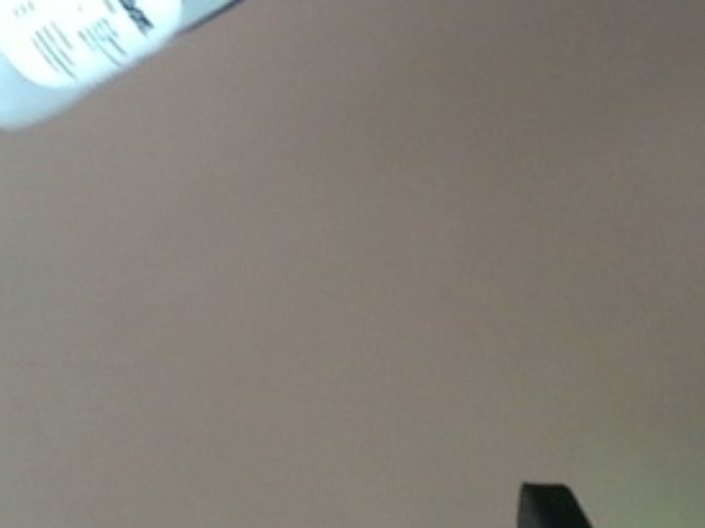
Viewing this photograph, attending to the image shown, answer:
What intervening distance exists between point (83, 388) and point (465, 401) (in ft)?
0.697

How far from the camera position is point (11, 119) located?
0.392 metres

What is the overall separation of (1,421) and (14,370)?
0.117 feet

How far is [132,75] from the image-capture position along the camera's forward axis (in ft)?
1.479

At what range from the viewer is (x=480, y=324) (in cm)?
55.0

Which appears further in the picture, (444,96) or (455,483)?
(455,483)

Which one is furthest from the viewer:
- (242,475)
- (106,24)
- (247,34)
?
(242,475)

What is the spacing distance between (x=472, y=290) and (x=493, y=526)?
0.569 ft

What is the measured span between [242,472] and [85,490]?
9.0 cm

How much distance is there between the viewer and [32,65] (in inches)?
14.50

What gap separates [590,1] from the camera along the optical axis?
0.462m

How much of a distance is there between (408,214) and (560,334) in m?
0.119

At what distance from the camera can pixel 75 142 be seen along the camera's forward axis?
0.464 meters

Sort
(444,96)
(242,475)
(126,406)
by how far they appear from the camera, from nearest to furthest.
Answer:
(444,96), (126,406), (242,475)

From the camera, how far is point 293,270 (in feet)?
1.695

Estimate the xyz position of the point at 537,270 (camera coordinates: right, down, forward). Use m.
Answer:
(0.097, 0.002, 0.536)

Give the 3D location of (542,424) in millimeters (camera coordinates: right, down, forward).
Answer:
(108, 91, 593)

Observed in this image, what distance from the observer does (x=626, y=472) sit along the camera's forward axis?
62.1cm

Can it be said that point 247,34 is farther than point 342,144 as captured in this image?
No

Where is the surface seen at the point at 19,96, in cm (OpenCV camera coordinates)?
(-13.1, -6.6, 37.8)

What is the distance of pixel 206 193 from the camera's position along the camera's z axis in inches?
19.18

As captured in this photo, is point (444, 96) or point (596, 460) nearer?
point (444, 96)

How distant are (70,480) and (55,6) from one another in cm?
30.9
